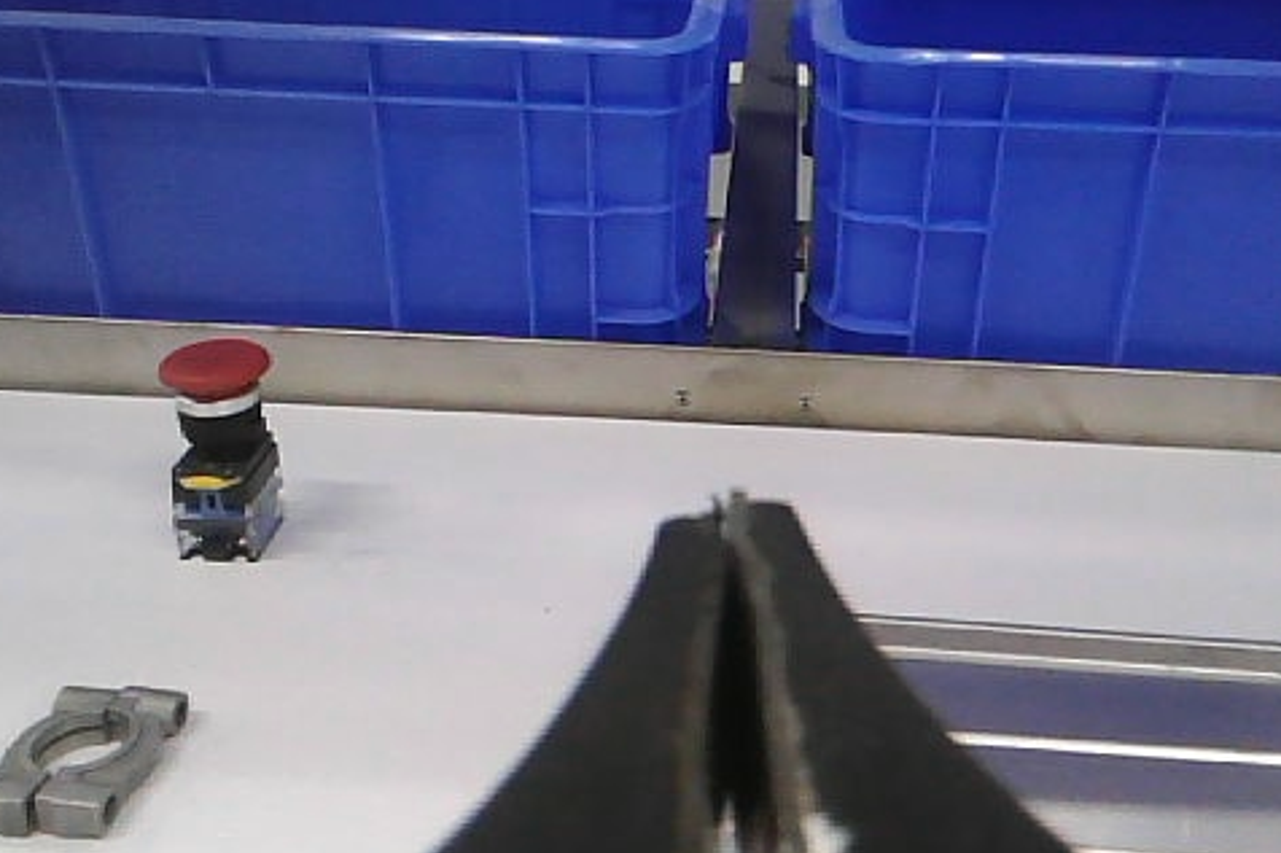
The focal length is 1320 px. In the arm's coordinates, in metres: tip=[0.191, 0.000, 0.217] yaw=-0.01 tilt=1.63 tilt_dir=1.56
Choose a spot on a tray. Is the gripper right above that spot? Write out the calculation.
Tray: at (1217, 773)
Where the gripper would land: below the image
Gap right in the image ≈ 0.147 m
Gap up in the image ≈ 0.234 m
Image right, in the arm's axes = (cos(yaw), sin(yaw)) = (cos(-0.01), sin(-0.01)) = (1.000, -0.010)
Image up, in the arm's axes = (-sin(yaw), cos(yaw)) = (0.010, 1.000)
Move = gap right × image right + gap up × image up = 0.147 × (1.000, -0.010) + 0.234 × (0.010, 1.000) = (0.149, 0.233) m
New position = tip + move = (0.191, 0.000) + (0.149, 0.233) = (0.340, 0.233) m
Length of the move = √(0.149² + 0.233²) = 0.277 m
Lined up (within 0.02 m)? 0.277 ≥ 0.02, so no
